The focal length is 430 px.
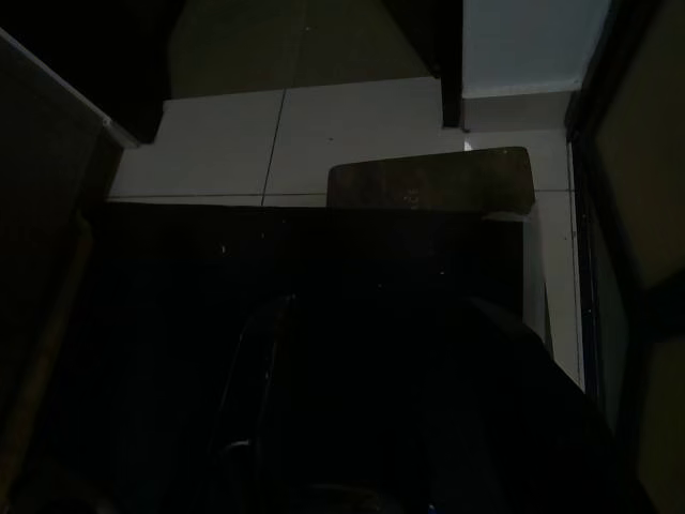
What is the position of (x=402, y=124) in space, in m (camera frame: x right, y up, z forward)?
(0.134, 0.276, 0.925)

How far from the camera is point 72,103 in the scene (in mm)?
933

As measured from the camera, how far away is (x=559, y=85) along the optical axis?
0.75 metres

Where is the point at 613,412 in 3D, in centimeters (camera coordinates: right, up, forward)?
(42.0, -24.2, 66.1)

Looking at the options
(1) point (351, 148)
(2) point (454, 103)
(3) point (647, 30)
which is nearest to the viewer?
(3) point (647, 30)

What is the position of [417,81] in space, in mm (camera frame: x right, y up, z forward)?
(173, 382, 958)

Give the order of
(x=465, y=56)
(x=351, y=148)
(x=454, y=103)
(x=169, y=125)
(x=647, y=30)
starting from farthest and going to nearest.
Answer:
(x=169, y=125)
(x=351, y=148)
(x=454, y=103)
(x=465, y=56)
(x=647, y=30)

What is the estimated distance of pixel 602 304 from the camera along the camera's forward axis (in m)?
0.72

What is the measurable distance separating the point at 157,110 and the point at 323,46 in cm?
45.5

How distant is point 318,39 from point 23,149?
71.5 cm

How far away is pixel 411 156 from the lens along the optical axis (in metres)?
0.89

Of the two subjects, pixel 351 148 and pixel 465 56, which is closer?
pixel 465 56

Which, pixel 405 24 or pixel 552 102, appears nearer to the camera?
pixel 552 102

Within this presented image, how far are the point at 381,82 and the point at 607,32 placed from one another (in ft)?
1.54

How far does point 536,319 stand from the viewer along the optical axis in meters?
0.73

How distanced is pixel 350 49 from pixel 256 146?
0.34m

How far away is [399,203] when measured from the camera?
85.8 cm

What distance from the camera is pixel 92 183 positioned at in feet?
3.32

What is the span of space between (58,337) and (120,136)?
0.49 m

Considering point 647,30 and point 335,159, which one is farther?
point 335,159

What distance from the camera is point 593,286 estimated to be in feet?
2.39

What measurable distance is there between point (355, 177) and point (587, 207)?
437mm

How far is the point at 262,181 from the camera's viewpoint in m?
0.97
